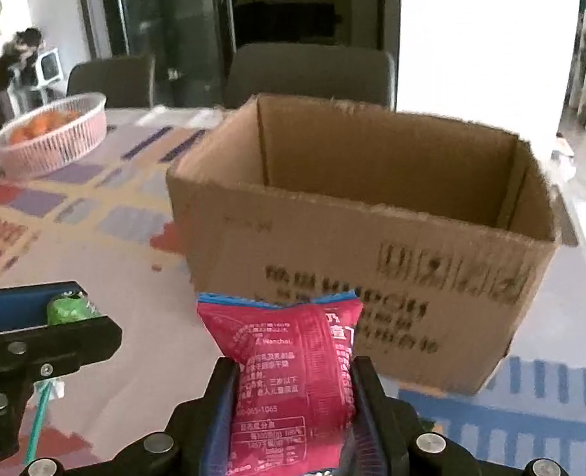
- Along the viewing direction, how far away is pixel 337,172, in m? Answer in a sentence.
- From where the picture was taken, pixel 337,172 is about 0.349m away.
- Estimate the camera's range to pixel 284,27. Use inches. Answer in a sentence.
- From where the picture was taken, pixel 284,27 is about 106.9in away.
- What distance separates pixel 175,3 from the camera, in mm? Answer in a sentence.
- The camera sees pixel 175,3 at a depth of 1553mm.
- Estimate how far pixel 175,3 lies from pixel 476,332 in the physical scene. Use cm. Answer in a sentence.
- As the crow flies, pixel 476,332 to pixel 175,3 is 187.7cm.
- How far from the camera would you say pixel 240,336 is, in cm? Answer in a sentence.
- From the viewpoint of this photo, pixel 240,336 is 10.7cm away.
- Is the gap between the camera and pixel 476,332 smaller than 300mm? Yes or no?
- Yes
